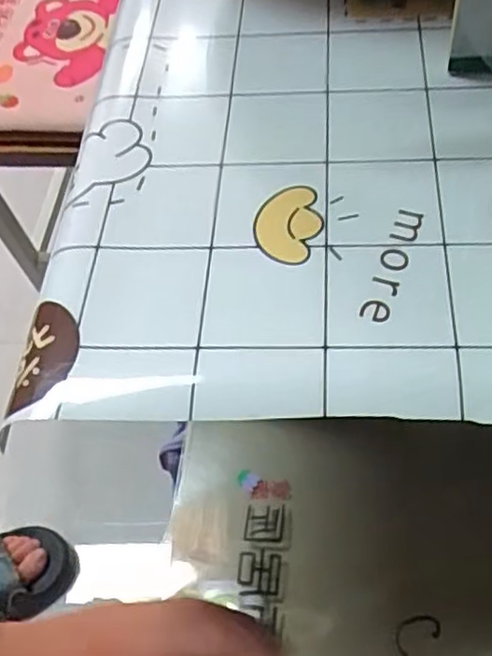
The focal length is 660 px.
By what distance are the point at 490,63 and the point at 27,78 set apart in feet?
2.05

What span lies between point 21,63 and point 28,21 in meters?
0.09

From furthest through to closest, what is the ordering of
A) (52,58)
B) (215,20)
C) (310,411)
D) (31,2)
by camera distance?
(31,2)
(52,58)
(215,20)
(310,411)

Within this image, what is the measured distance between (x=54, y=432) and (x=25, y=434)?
0.178 ft

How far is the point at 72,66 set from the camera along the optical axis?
2.552ft

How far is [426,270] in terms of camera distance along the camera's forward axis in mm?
261

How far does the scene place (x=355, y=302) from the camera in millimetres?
254

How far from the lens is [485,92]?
313 millimetres

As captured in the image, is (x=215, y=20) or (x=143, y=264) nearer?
(x=143, y=264)

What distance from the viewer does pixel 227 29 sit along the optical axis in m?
0.35

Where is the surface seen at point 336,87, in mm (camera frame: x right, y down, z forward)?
(45, -120, 324)

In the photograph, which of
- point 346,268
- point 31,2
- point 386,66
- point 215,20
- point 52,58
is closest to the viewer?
point 346,268

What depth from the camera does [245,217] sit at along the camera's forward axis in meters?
0.33

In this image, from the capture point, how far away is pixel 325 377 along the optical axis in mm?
243

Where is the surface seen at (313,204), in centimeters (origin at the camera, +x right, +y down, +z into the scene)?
(2.9, -5.4, 28.4)

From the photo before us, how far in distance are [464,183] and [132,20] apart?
235mm

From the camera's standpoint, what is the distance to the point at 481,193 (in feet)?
0.92

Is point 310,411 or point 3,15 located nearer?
point 310,411

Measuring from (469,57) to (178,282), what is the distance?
0.18 m

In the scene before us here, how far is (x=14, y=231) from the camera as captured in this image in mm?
921

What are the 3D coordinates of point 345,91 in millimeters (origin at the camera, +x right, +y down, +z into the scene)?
(50, -117, 323)

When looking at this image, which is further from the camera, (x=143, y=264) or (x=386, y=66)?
(x=386, y=66)

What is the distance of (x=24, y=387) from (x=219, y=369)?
0.242ft
